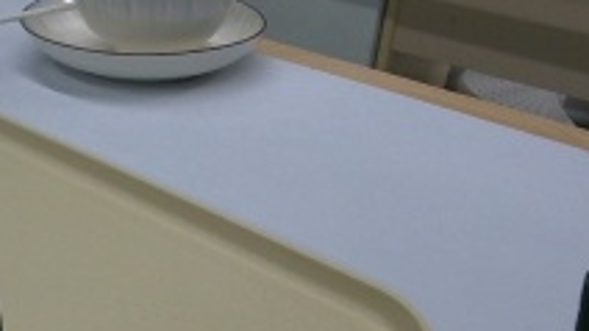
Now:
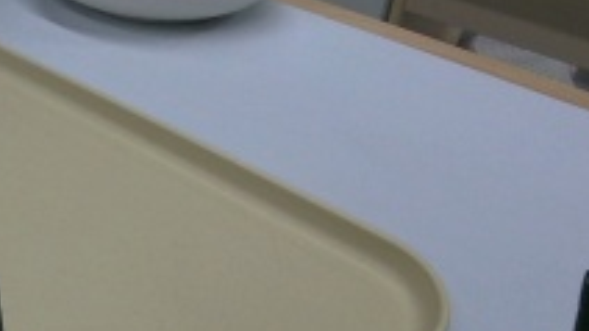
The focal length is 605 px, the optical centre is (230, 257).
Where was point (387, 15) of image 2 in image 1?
[375, 57]
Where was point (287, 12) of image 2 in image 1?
[274, 65]
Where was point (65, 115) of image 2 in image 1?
[60, 177]
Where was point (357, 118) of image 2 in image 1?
[343, 165]
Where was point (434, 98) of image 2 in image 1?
[418, 141]
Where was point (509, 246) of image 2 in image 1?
[497, 284]
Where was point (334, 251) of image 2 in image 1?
[324, 299]
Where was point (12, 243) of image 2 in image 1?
[10, 306]
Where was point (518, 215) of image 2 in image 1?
[504, 253]
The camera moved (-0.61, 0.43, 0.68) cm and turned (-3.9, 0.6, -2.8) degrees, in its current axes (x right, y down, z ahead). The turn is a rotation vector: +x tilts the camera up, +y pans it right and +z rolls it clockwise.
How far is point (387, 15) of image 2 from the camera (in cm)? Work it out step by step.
Match in image 1: (375, 57)
Lens distortion: small
With the camera's turn undone = (375, 57) rotated by (3.9, -0.6, 2.8) degrees = (383, 18)
Disparity in x = 383 − 387 = -4 px, too small to triangulate
Depth ≈ 141.1 cm
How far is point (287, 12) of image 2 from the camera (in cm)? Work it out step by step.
Match in image 1: (274, 65)
Lens distortion: small
With the camera's turn undone = (274, 65) rotated by (3.9, -0.6, 2.8) degrees = (279, 21)
Disparity in y = 21 − 12 = 9 px, too small to triangulate
Depth ≈ 44.3 cm
